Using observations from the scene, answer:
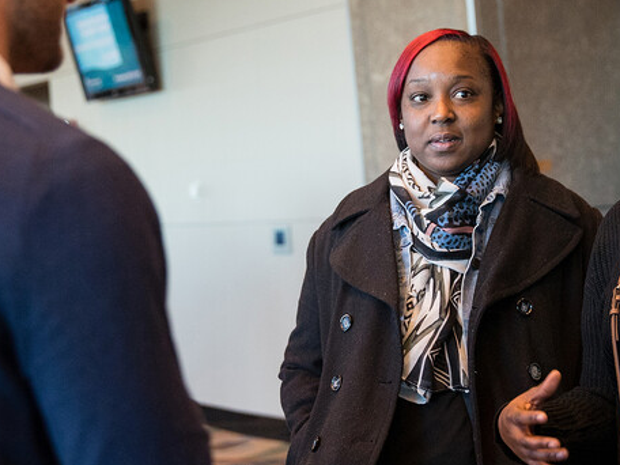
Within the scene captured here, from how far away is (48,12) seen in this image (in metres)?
1.12

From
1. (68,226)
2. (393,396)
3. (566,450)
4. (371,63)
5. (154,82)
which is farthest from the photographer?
(154,82)

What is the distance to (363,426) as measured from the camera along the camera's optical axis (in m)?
2.17

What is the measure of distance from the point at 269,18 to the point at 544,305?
16.6 ft

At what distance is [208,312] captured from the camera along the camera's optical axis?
7896 mm

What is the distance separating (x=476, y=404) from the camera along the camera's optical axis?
211 centimetres

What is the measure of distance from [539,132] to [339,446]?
4045mm

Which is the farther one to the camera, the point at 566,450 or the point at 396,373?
the point at 396,373

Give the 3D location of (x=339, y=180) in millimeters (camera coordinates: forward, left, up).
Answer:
(6637, -162, 287)

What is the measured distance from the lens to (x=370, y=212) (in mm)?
2381

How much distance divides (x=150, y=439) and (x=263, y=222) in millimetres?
6317

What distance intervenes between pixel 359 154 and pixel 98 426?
18.2 ft

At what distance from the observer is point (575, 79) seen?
607cm

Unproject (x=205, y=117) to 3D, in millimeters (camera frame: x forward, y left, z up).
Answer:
(7673, 655, 726)

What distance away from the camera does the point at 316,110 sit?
676 cm

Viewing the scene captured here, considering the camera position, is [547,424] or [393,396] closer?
[547,424]

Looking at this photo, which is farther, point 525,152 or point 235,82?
point 235,82

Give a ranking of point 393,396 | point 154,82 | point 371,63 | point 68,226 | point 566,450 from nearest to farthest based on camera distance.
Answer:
point 68,226, point 566,450, point 393,396, point 371,63, point 154,82

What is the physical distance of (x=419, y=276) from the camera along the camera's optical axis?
7.47 ft

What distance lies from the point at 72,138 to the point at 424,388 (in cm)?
129

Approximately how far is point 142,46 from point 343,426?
6.07 m

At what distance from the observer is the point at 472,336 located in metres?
2.13

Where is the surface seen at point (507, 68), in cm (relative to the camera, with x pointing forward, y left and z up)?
(590, -97, 81)
